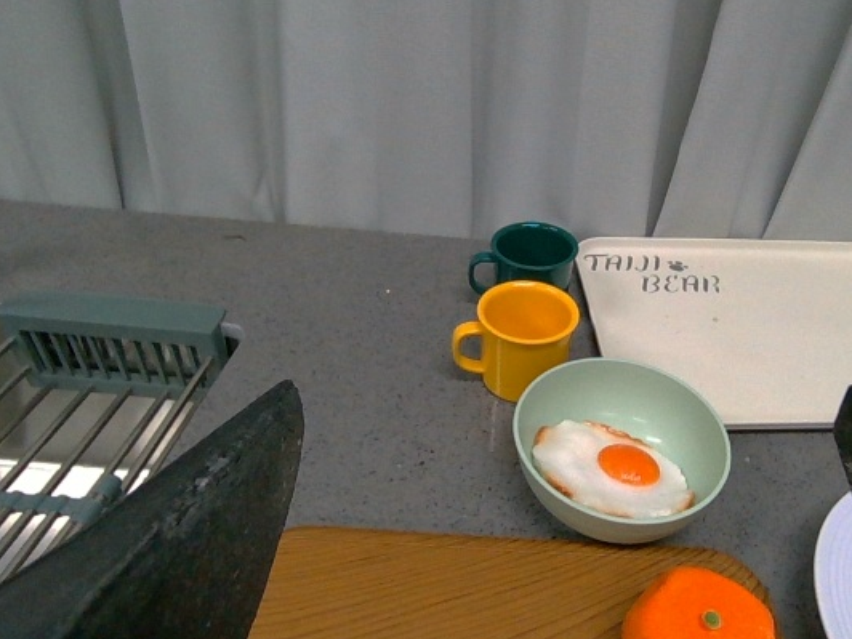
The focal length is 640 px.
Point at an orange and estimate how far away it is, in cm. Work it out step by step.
Location: (695, 615)
Endpoints: (628, 614), (771, 614)
Size in pixels = 771 − 628 = 143 px
True size ≈ 6.5 cm
Depth = focal length × true size / size in pixels = 640 × 6.5 / 143 = 29.1 cm
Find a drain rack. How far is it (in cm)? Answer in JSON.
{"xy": [101, 375], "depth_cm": 58.5}
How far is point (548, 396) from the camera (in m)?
0.44
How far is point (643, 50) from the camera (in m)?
0.58
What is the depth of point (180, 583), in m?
0.07
